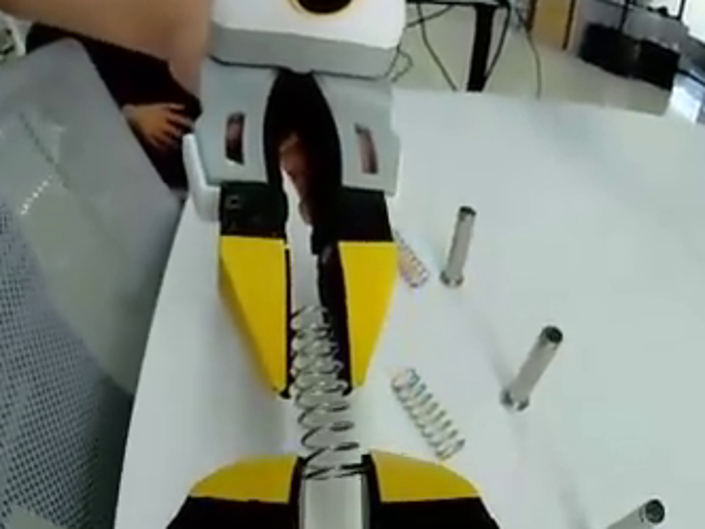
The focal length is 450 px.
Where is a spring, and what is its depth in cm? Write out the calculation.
Location: (321, 389)
Endpoints: (293, 397), (347, 388)
Span in pixels = sqrt((347 - 293)^2 + (397 - 388)^2) = 55 px
True span ≈ 1.6 cm
Depth = focal length * true span / span in pixels = 450 * 1.6 / 55 = 13.1 cm
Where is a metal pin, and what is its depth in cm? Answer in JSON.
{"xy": [519, 394], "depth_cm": 21.5}
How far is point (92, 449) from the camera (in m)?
0.209
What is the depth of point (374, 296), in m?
0.141
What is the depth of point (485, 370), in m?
0.243
